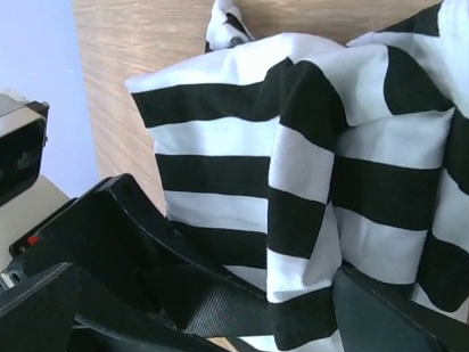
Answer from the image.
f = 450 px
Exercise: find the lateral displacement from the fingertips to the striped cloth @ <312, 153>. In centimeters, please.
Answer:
3.3 centimeters right
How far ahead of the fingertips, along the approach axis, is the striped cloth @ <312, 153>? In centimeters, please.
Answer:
about 1.9 centimeters
